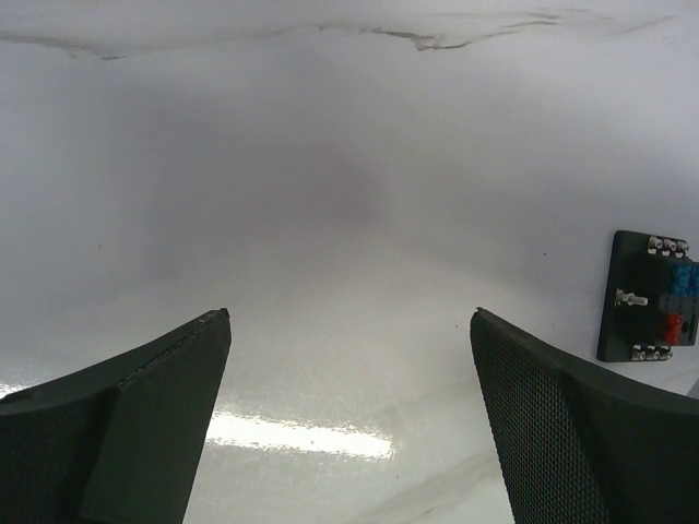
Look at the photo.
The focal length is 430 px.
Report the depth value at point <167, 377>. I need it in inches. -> It's roughly 4.1in from the lens.
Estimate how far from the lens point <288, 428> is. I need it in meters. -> 0.195m or so.
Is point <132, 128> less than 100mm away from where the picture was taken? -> No
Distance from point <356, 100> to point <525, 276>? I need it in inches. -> ~5.4in
